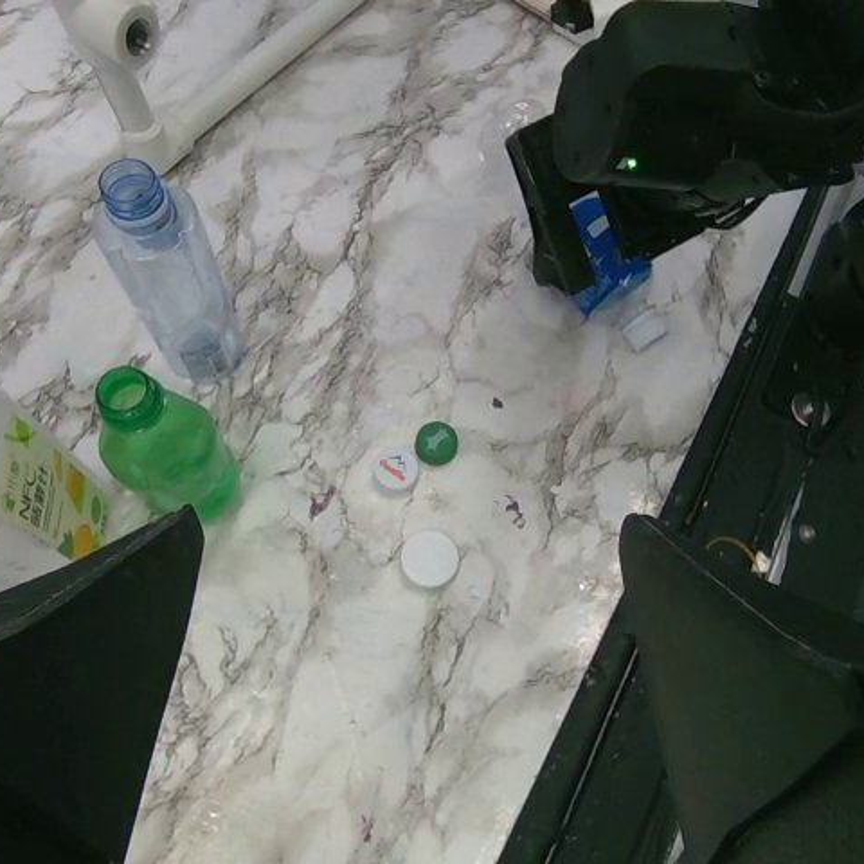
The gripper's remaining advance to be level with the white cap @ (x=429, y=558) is 16 cm.
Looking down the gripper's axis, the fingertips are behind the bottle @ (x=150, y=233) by 24 cm.
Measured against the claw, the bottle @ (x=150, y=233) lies left.
